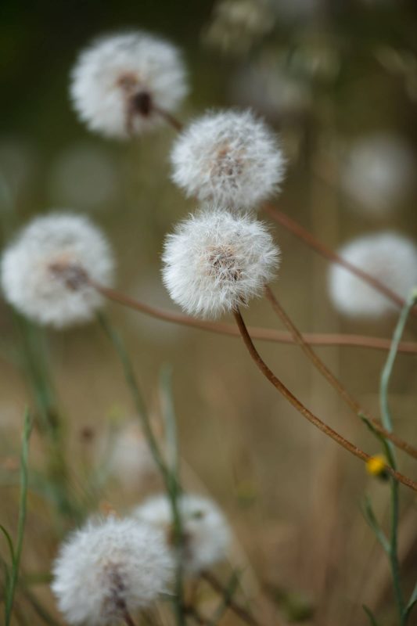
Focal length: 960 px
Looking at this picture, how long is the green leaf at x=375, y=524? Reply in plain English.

The actual length of the green leaf at x=375, y=524 is close to 1.7 centimeters.

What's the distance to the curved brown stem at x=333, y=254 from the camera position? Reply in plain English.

The curved brown stem at x=333, y=254 appears at a camera distance of 32.2 centimeters.

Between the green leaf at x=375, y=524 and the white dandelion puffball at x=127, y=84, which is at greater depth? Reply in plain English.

Of the green leaf at x=375, y=524 and the white dandelion puffball at x=127, y=84, the more distant from the viewpoint is the white dandelion puffball.

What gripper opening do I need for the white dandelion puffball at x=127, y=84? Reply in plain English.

The white dandelion puffball at x=127, y=84 is roughly 4.1 centimeters across.

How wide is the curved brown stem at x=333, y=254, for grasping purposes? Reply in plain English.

Side to side, the width of the curved brown stem at x=333, y=254 is about 0.3 centimeters.

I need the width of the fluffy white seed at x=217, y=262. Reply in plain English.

For the fluffy white seed at x=217, y=262, the width is 3.1 centimeters.

